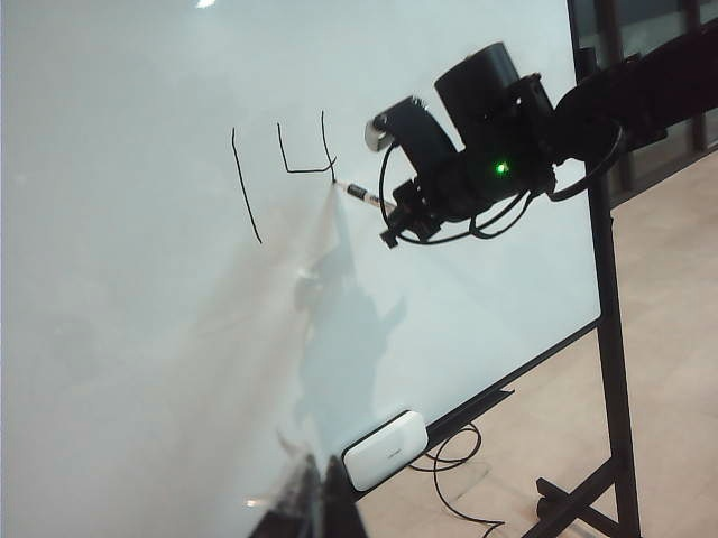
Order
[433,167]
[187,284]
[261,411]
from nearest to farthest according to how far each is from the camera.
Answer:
[433,167] → [187,284] → [261,411]

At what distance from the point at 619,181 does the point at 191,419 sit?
366.4cm

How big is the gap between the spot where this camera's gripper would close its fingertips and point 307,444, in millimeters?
603

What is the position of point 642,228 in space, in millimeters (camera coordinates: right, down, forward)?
(1680, -261, 3145)

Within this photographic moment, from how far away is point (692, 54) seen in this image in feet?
1.053

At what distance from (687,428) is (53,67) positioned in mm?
1780

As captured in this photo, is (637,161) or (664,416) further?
(637,161)

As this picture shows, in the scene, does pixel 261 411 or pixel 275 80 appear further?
pixel 261 411

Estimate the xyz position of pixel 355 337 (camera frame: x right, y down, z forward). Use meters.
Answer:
(-0.018, 0.090, 0.678)

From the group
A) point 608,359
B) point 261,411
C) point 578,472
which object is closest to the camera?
point 261,411

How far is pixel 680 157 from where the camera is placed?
158.59 inches

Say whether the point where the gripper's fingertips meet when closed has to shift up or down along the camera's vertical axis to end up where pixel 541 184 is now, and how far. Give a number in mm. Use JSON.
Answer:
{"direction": "up", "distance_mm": 106}

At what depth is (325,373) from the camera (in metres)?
0.662

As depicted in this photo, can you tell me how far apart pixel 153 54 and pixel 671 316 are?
2.254 meters

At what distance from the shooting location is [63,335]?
1.638 feet

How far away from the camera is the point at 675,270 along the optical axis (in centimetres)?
252.8

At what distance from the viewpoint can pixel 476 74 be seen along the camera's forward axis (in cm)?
38.0

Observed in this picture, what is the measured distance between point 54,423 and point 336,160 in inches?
16.21

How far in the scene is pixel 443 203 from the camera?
46.8cm

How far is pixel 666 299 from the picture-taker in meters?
2.290

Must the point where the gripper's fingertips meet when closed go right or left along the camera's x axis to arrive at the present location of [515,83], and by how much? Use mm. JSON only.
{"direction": "right", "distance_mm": 119}

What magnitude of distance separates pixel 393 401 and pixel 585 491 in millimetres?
549

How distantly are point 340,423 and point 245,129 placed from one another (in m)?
0.394

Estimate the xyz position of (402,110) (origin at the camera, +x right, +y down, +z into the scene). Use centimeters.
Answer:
(3.1, -15.1, 48.1)

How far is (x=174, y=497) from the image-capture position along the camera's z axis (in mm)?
581

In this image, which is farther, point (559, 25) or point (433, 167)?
point (559, 25)

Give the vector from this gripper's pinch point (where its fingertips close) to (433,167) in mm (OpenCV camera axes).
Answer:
(69, -134, 378)
